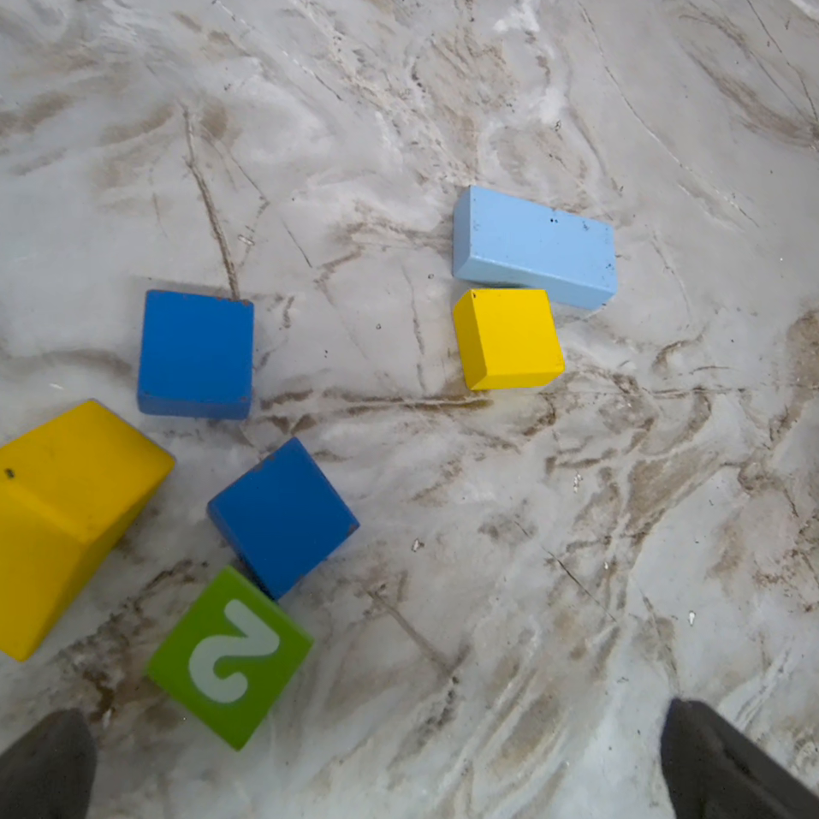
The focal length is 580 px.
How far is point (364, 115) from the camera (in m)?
0.222
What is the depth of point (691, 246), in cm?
25.8
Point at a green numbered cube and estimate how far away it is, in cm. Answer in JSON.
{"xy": [230, 657], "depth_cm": 14.2}
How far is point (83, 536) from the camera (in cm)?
12.7
